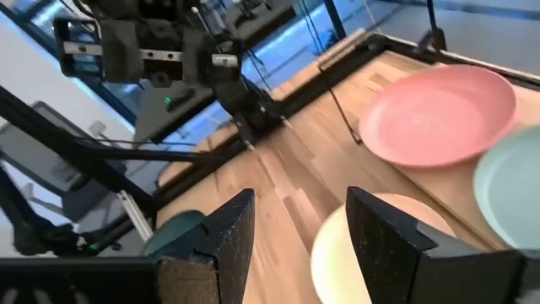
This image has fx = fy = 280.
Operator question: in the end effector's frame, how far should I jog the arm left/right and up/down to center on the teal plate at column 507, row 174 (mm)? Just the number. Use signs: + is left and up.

[-242, -70]

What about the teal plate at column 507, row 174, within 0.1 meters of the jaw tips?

No.

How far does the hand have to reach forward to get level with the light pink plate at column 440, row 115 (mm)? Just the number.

303

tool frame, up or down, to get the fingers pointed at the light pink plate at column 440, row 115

down

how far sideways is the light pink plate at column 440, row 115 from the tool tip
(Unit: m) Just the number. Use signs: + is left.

-0.232

